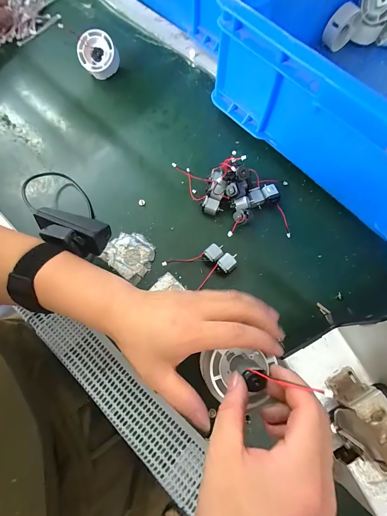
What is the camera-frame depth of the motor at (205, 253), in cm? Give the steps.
Edge pixels: (161, 264), (222, 250)
Actual span across the view ≈ 7.4 cm
Apparent span = sqrt((222 - 161)^2 + (264 - 250)^2) = 63 px
Focal length ≈ 270 px
Distance = focal length * actual span / apparent span = 270 * 7.4 / 63 = 31.7 cm
